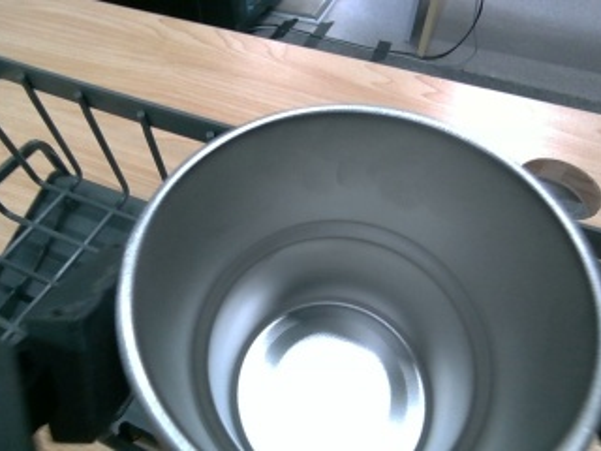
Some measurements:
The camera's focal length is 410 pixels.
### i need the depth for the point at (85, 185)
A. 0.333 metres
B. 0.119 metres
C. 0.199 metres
C. 0.199 metres

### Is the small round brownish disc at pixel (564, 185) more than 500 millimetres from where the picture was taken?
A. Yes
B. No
B. No

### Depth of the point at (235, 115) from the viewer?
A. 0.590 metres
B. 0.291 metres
B. 0.291 metres

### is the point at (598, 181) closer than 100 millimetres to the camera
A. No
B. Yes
A. No

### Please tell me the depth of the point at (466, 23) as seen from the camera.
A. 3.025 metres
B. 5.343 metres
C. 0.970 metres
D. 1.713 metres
D. 1.713 metres

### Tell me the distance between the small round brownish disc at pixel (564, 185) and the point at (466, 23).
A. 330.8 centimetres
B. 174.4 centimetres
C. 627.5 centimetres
B. 174.4 centimetres

